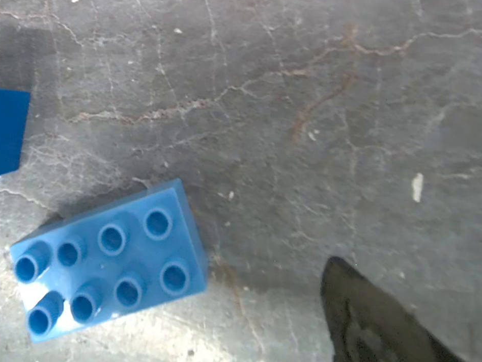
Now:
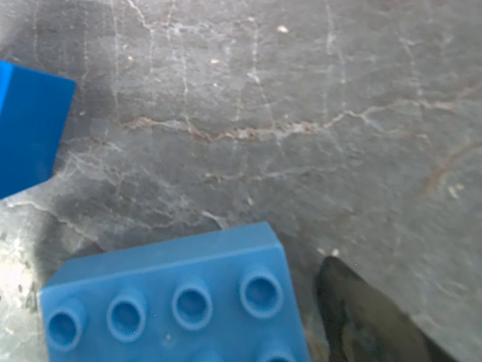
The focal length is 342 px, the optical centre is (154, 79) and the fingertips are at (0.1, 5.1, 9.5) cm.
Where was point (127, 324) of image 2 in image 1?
[71, 259]
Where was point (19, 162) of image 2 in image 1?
out of view
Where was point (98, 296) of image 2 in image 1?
[49, 243]
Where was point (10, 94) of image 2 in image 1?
out of view
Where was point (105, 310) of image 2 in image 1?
[54, 251]
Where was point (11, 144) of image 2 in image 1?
out of view
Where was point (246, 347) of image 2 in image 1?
[152, 263]
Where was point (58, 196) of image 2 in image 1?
[26, 181]
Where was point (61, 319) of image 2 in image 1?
[24, 262]
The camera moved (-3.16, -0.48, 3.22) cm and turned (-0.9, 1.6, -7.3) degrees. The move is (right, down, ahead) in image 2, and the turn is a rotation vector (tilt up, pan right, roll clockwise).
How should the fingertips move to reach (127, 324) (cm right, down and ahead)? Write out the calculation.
Same point in image 1: (71, 259)
Lens distortion: small
Corrected for the turn = (71, 259) rotated by (0.9, -1.6, 7.3) degrees = (40, 241)
Shift in x = 40 - 127 = -87 px
Pixels from centre = 40 - 154 = -114 px
Depth = (focal length × move right - pixels from centre × move ahead) / shift = (342 × (-3.16) - (-114) × 3.22) / (-87) = (-1080.72 - (-367.08)) / (-87) = -713.64 / (-87) = 8.2 cm
Right of the camera ≈ -0.6 cm
Down from the camera ≈ 5.5 cm
From the fingertips = (right, down, depth) - fingertips = (-0.6, 5.5, 8.2) - (0.1, 5.1, 9.5) = (-0.7, 0.4, -1.3) cm
If I closed now, would that point be between the fingertips? yes
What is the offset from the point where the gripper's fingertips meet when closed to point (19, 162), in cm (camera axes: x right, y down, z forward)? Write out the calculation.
Same point in image 1: out of view, so can't triangulate
Depth by eye ≈ 8.9 cm
Right of the camera ≈ -3.5 cm
Down from the camera ≈ 2.0 cm
From the fingertips = (right, down, depth) - fingertips = (-3.5, 2.0, 8.9) - (0.1, 5.1, 9.5) = (-3.6, -3.1, -0.6) cm
If I closed now, would that point be between the fingertips? no
